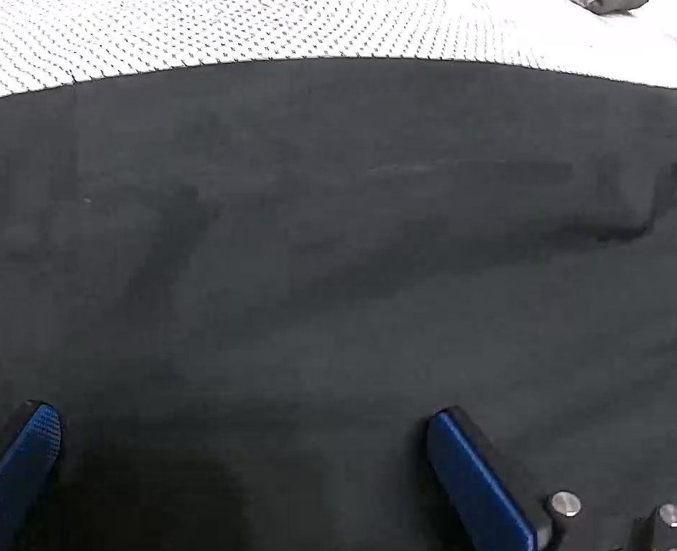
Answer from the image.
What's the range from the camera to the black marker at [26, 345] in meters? Not in this picture
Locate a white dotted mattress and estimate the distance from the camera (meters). [38, 23], 0.236 m
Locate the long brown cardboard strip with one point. No long brown cardboard strip in view
